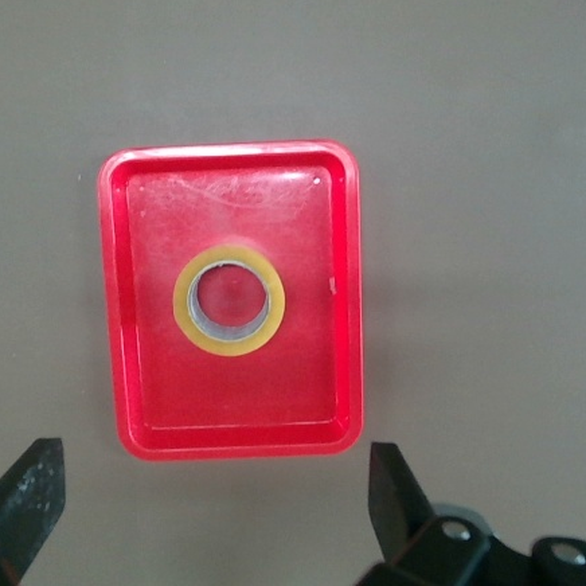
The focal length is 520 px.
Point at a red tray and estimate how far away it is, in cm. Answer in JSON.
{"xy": [242, 215], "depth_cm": 56.1}
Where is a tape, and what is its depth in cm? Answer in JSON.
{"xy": [215, 338], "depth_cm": 52.4}
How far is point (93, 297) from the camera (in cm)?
57.3
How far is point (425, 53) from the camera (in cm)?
53.9
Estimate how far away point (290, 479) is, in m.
0.60
